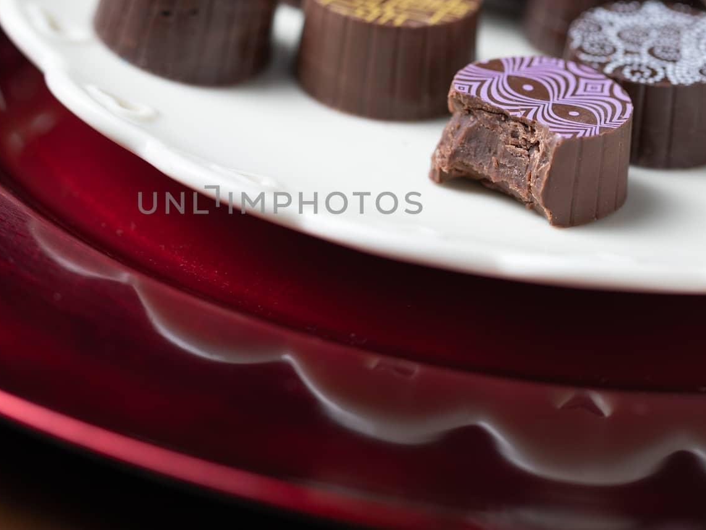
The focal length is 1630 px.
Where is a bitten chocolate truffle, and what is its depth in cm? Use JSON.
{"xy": [540, 136], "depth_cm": 24.7}
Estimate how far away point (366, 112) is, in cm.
27.8
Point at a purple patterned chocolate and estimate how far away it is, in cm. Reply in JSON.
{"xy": [549, 94], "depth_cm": 25.4}
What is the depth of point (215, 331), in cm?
22.4
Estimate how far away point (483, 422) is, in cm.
21.5
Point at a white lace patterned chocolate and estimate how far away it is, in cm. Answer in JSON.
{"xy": [656, 44], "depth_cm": 27.4}
